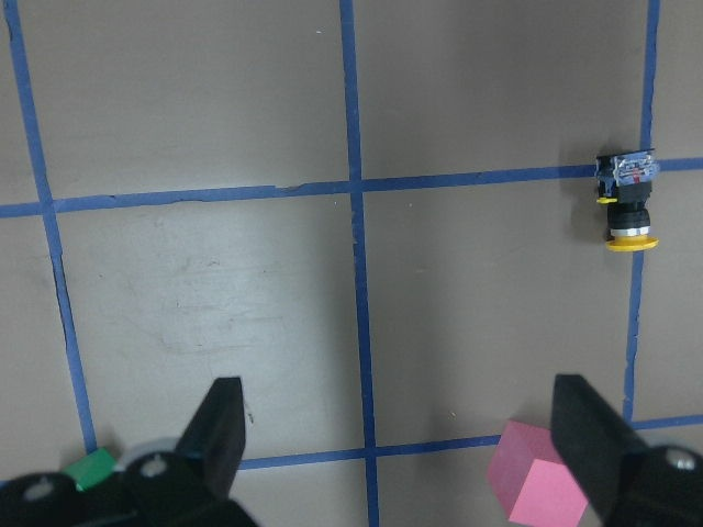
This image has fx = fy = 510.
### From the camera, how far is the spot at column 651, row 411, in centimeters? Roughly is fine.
48 centimeters

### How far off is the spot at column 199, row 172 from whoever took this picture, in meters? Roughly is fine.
0.40 meters

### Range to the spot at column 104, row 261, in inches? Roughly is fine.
16 inches

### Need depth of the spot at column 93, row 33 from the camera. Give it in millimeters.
369 millimeters

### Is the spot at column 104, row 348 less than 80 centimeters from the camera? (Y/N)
Y

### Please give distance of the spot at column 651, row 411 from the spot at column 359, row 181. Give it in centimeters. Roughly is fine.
35 centimeters

